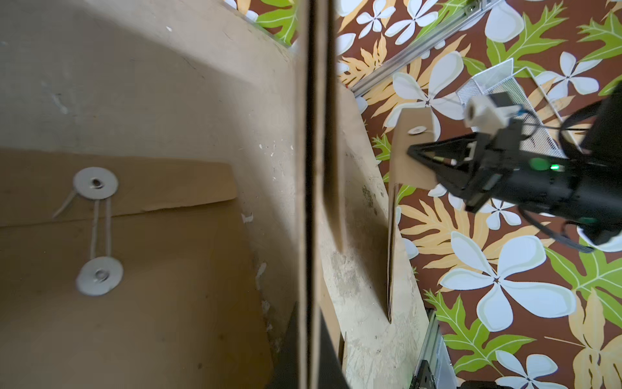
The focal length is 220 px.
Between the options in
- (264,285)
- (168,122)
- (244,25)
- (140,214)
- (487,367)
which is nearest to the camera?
(140,214)

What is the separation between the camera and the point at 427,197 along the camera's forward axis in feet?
2.244

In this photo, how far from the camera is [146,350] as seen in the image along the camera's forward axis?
0.161 meters

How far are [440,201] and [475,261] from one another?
0.179m

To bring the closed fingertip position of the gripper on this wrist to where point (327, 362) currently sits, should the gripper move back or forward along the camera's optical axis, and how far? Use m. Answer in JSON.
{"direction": "back", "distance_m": 0.032}

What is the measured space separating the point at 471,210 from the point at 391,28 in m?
0.522

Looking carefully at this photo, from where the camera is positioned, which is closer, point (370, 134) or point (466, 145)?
point (466, 145)

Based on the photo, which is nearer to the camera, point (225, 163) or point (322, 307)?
point (225, 163)

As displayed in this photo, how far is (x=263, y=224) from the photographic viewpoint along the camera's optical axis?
28.0 centimetres

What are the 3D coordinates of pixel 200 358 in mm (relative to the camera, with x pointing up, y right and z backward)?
(-132, -92, -184)

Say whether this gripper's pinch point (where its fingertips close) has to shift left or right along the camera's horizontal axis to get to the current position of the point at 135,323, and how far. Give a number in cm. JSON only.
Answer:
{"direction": "left", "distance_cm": 12.8}

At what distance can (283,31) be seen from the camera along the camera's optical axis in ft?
1.605

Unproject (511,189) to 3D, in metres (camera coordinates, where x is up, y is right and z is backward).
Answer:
(0.002, 0.218, -0.233)

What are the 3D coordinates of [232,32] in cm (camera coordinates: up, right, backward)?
(23.7, -12.3, -34.8)

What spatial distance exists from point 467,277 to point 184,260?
737 mm

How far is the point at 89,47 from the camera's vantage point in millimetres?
192

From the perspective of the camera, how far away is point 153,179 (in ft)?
0.646

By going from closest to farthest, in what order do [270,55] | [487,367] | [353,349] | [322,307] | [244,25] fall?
[322,307], [353,349], [244,25], [270,55], [487,367]

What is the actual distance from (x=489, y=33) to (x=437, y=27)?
13.1cm

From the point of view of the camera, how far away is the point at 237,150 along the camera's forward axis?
0.933ft

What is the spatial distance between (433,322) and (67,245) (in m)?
0.812

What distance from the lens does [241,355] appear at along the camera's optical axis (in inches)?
8.25

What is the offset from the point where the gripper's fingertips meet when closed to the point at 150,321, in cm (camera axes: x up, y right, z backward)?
(-4.3, -12.2, -7.2)

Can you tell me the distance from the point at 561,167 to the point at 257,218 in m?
0.330

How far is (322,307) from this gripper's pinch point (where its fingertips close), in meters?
0.240

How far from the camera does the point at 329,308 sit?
12.72 inches

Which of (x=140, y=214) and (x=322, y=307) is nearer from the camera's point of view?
(x=140, y=214)
